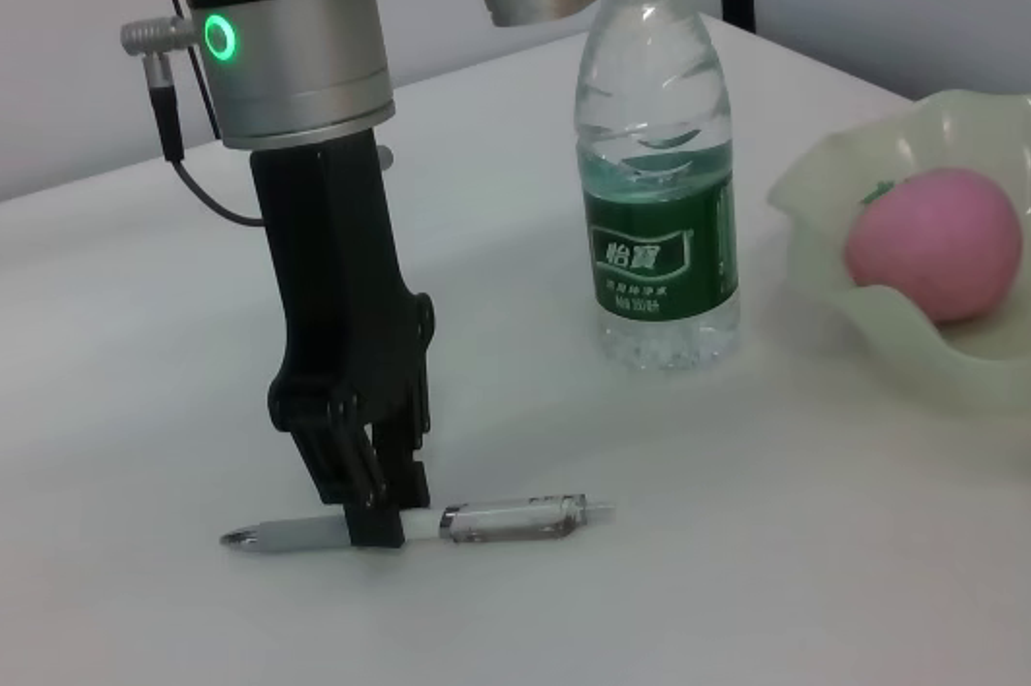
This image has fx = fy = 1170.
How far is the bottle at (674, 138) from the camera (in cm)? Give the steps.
True span ≈ 5.8 cm
Endpoints: (577, 142), (732, 136)
Apparent span = √((732 − 577)² + (142 − 136)²) = 155 px
Depth = focal length × true span ÷ apparent span = 1170 × 5.8 ÷ 155 = 43.8 cm
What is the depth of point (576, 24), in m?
0.89
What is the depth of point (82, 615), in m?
0.43
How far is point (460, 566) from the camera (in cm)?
41.8
